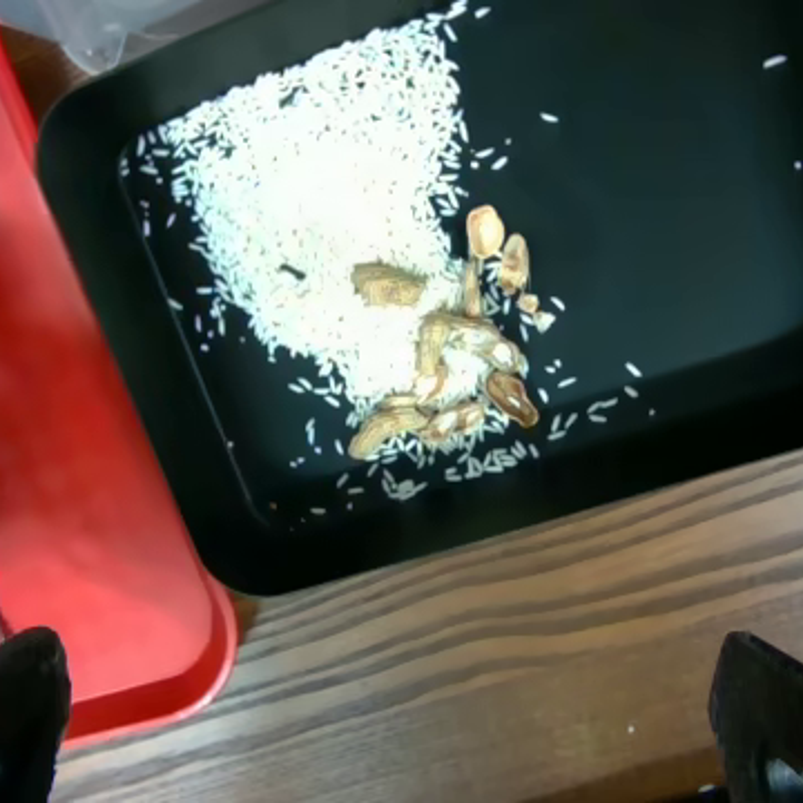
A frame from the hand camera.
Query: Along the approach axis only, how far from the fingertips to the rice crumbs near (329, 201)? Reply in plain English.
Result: Depth-wise, along the approach, the rice crumbs near (329, 201) lies in front of the fingers by 19.8 cm.
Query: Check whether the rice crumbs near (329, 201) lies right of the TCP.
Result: nope
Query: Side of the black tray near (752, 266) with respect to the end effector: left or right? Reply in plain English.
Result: From the hand's current position, the black tray near (752, 266) is to the right.
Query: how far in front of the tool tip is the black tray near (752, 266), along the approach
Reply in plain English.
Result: The remaining forward travel before the fingers are even with the black tray near (752, 266) is 18.2 cm.
